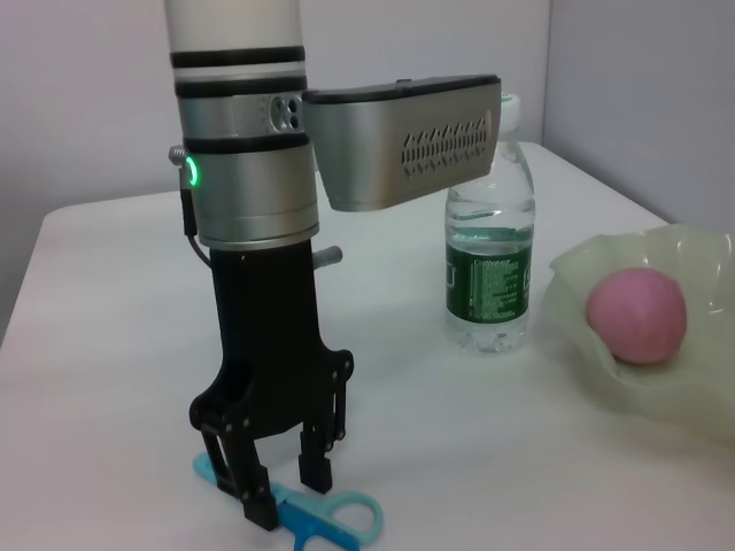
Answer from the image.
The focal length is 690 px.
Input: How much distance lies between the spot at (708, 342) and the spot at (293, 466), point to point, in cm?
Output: 30.8 centimeters
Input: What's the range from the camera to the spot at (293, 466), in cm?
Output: 41.8 centimeters
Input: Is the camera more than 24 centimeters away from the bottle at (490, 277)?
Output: yes
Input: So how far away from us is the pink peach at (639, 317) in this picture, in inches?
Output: 18.1 inches
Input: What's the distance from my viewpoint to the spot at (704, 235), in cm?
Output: 53.9 centimeters
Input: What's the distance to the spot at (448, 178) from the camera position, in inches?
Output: 13.1 inches
